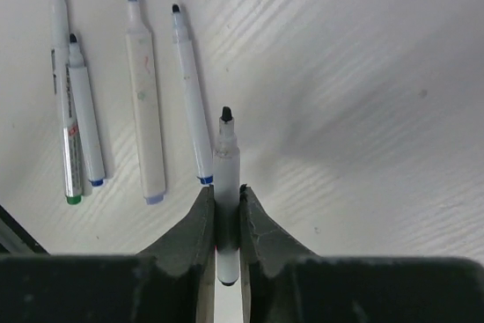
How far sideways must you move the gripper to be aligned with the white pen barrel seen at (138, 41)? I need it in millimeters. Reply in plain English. Maybe 42 mm left.
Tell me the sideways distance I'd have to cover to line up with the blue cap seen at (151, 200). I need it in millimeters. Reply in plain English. Roughly 43 mm left.
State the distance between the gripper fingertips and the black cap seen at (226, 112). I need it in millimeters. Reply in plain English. Approximately 52 mm.
